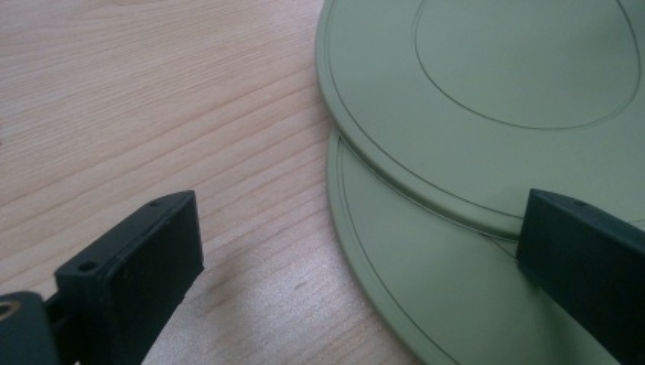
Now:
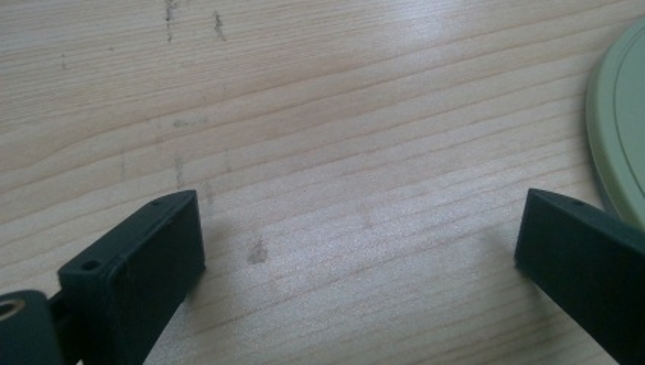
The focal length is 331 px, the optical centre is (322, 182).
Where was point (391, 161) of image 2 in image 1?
hidden
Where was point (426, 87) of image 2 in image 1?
[203, 153]
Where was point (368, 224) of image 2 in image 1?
hidden
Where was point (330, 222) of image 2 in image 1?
hidden
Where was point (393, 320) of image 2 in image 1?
out of view
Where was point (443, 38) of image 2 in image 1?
[223, 100]
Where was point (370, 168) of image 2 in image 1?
hidden
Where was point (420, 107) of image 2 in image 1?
[196, 174]
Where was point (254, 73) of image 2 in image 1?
[32, 174]
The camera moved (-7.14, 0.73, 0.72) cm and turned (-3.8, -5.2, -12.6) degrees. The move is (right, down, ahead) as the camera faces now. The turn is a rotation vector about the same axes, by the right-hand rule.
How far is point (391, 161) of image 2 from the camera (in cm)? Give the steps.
Match in image 1: hidden, so can't triangulate
Depth by eye ≈ 11.5 cm
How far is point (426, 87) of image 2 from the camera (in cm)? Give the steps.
Match in image 1: (203, 153)
Lens distortion: small
With the camera's turn undone = (203, 153) rotated by (3.8, 5.2, 12.6) degrees = (246, 110)
Disparity in x = 246 − 426 = -180 px
Pixels from centre = 246 − 322 = -76 px
Depth = (focal length × move right − pixels from centre × move ahead) / disparity = (331 × (-7.14) − (-76) × 0.72) / (-180) = (-2363.34 − (-54.72)) / (-180) = -2308.62 / (-180) = 12.8 cm
